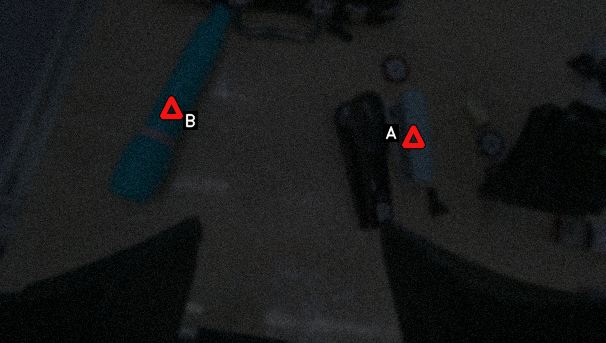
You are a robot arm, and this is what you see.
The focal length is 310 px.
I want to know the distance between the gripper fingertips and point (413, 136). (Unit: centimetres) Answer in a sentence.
It measures 23.4 cm.
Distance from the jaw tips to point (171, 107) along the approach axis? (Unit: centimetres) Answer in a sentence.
Point (171, 107) is 17.2 cm ahead.
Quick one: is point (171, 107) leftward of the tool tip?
Yes.
